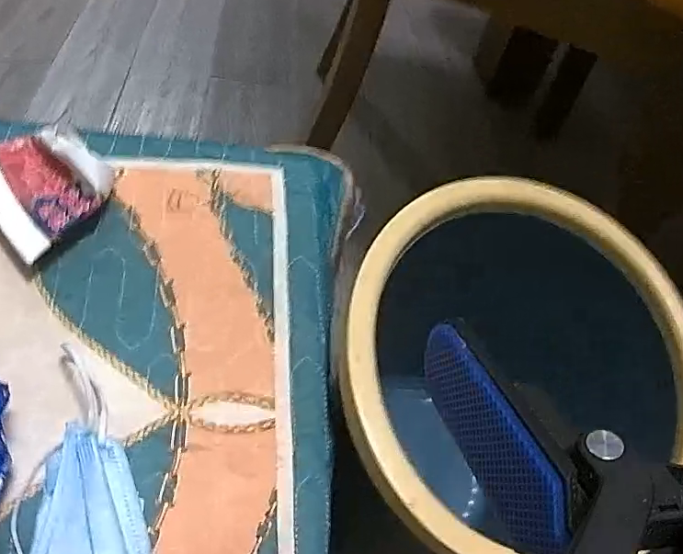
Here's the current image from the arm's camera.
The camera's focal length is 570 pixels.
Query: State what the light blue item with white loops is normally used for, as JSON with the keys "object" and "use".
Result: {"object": "disposable face mask", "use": "covering the nose and mouth to limit the spread of germs"}
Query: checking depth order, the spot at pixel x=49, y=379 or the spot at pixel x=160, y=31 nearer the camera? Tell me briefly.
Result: Pretty sure it's the spot at pixel x=49, y=379.
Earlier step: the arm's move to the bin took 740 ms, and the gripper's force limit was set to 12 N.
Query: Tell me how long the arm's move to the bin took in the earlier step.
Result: 740 ms
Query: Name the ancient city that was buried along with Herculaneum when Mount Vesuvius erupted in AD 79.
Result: Pompeii
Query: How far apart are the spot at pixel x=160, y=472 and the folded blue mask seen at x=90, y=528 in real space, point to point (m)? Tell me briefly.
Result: Around 0.050 m, point to point.
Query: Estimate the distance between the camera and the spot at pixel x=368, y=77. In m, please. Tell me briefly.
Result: The camera is 0.849 m from the spot at pixel x=368, y=77.
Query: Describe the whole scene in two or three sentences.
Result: A teal, orange and cream cloth printed with chains and ropes fills the left side, with a light blue face mask and a crumpled red and white item lying on it. To the right is a round, dark container with a pale yellow rim, with a gripper's blue pad in front of it. Behind them are a grey wood-look floor and a brown wooden leg.
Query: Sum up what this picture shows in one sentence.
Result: A gripper with a blue textured pad is over a dark round bin with a pale yellow rim, next to a patterned teal and orange cloth with a few small items on it.
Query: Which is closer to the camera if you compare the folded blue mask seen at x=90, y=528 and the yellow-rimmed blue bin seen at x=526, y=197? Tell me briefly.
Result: The folded blue mask is nearer the lens.
